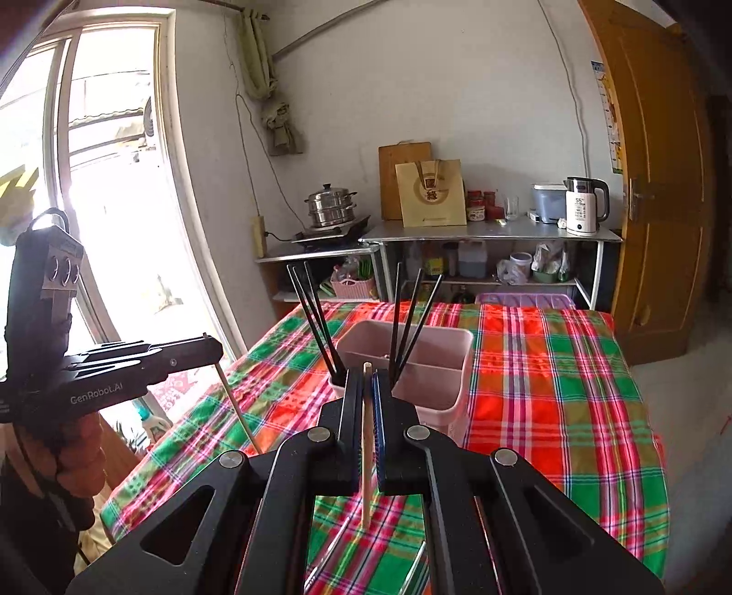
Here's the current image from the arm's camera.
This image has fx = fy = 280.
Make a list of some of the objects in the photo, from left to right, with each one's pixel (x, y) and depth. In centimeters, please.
pink plastic basket: [347, 289], 139.5 cm
wooden cutting board: [389, 156], 141.5 cm
beige paper bag: [431, 193], 121.3 cm
pink plastic basket: [435, 378], 28.3 cm
clear drinking glass: [511, 203], 123.3 cm
white electric kettle: [582, 218], 82.9 cm

